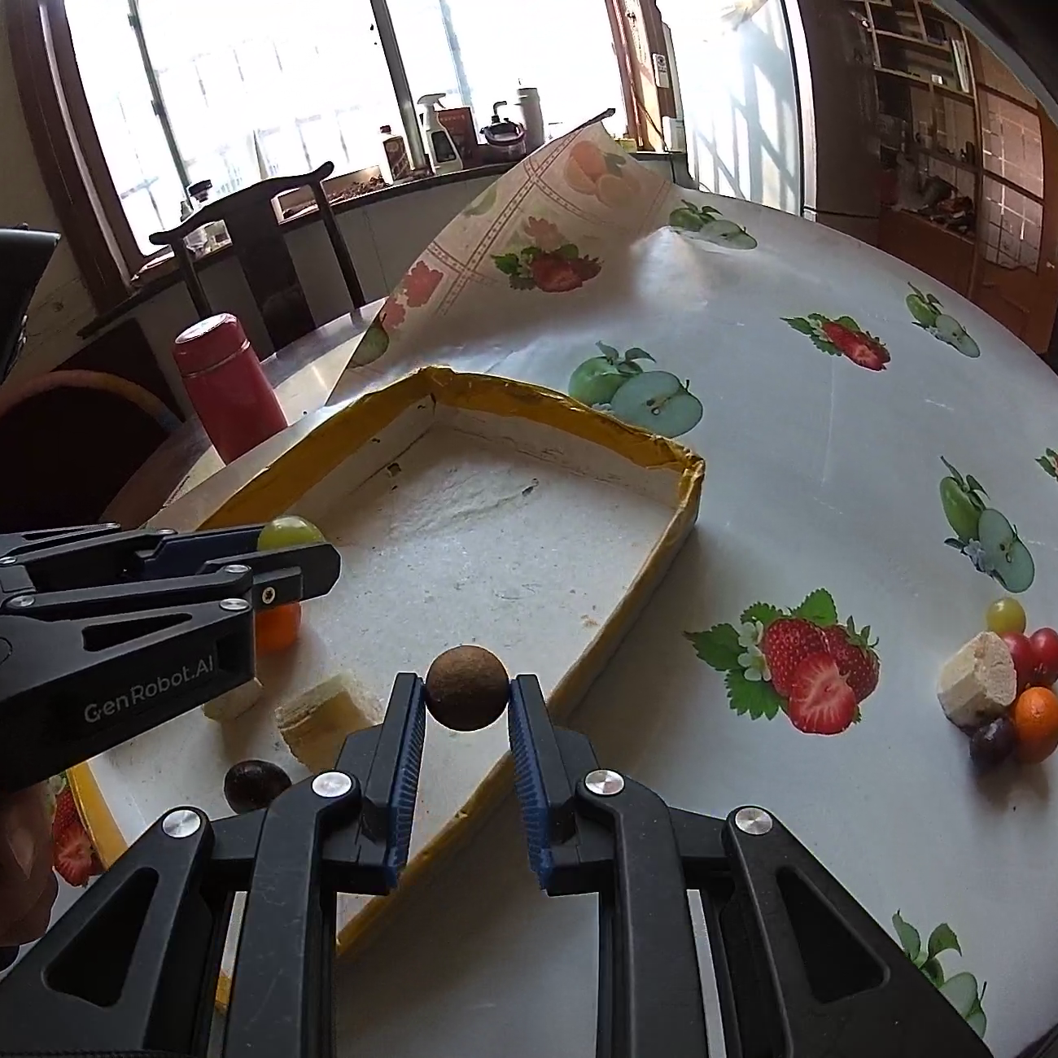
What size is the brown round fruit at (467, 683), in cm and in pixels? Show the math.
Actual size ≈ 2.1 cm
Endpoints: (467, 644), (467, 731)
Size in pixels = 731 - 644 = 87 px
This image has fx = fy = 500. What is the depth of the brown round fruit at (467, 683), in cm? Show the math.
Depth = focal length * actual size / size in pixels = 500 * 2.1 / 87 = 12.1 cm
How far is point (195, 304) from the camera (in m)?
0.907
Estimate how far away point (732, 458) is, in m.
0.246
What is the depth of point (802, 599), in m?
0.193
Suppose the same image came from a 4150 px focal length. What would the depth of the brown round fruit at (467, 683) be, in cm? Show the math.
Depth = focal length * actual size / size in pixels = 4150 * 2.1 / 87 = 100.2 cm
